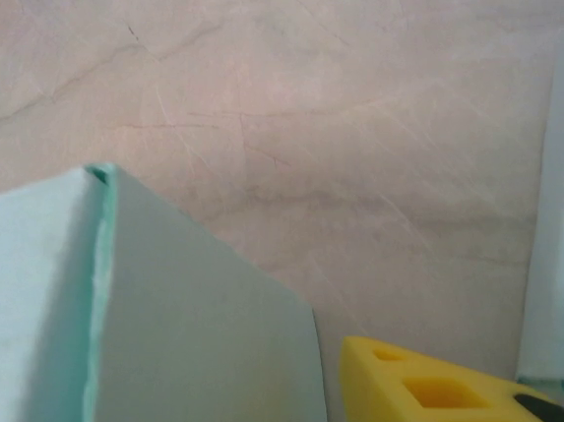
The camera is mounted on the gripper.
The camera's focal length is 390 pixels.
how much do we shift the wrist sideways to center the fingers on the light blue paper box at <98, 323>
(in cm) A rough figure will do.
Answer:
2 cm to the left
